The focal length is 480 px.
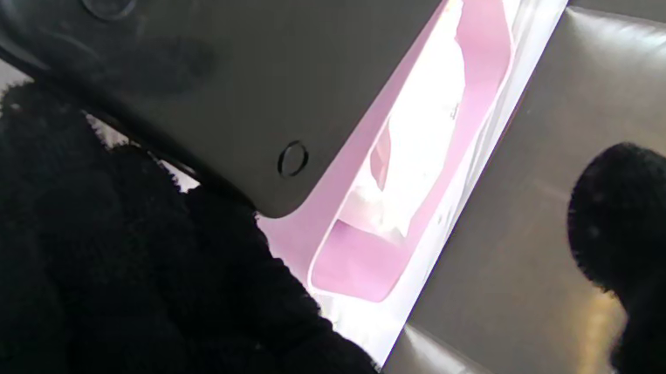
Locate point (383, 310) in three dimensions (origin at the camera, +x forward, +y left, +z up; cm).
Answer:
(50.8, -4.9, -12.8)

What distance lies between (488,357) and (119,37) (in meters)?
0.505

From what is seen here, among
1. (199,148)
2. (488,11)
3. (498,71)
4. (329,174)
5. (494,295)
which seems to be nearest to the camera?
(199,148)

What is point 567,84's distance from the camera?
546 millimetres

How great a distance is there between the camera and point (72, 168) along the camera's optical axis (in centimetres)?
7.3

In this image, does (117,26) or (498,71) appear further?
(498,71)

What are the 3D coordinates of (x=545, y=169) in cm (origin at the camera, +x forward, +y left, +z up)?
(52.9, -21.4, 1.8)

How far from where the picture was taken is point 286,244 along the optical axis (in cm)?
20.2

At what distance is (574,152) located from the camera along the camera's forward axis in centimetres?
52.1

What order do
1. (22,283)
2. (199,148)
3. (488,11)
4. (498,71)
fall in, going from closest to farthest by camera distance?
1. (22,283)
2. (199,148)
3. (488,11)
4. (498,71)

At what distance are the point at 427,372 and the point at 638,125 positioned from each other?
31.9cm

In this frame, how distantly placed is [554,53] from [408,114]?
0.404 m

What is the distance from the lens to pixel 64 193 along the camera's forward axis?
0.231 ft

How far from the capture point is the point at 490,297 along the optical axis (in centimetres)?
51.8

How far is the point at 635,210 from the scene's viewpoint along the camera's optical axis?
0.073 m

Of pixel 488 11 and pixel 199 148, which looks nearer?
pixel 199 148

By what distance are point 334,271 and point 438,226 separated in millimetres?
278

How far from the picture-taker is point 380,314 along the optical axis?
50.0cm

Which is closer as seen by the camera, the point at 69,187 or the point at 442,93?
the point at 69,187

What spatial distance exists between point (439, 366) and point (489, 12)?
390 millimetres

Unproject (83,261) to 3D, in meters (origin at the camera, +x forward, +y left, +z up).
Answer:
(0.067, 0.038, -0.011)

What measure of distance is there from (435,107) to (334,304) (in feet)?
0.649

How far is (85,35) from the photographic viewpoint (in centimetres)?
7.2
